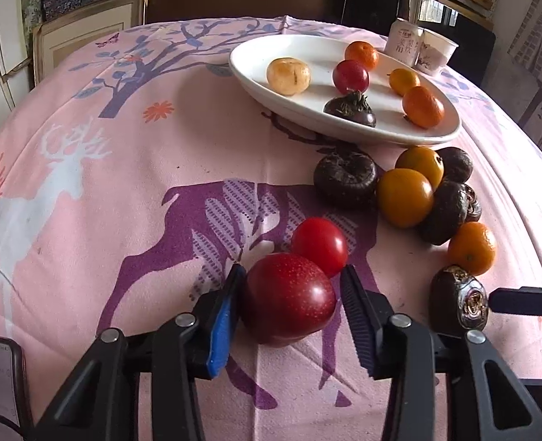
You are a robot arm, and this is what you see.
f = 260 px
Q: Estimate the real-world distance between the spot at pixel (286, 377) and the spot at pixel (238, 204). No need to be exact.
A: approx. 102 millimeters
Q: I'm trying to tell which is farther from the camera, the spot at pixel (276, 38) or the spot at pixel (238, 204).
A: the spot at pixel (276, 38)
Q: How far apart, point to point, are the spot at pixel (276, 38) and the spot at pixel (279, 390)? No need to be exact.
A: approx. 359 millimeters
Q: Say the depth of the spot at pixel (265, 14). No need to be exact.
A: approx. 857 millimeters
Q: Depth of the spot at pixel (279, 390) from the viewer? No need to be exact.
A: approx. 99 millimeters
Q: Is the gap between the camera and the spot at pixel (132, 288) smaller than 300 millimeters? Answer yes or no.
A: yes
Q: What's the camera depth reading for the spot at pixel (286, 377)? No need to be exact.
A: approx. 103 millimeters
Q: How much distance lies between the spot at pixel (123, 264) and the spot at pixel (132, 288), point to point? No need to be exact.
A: approx. 16 millimeters
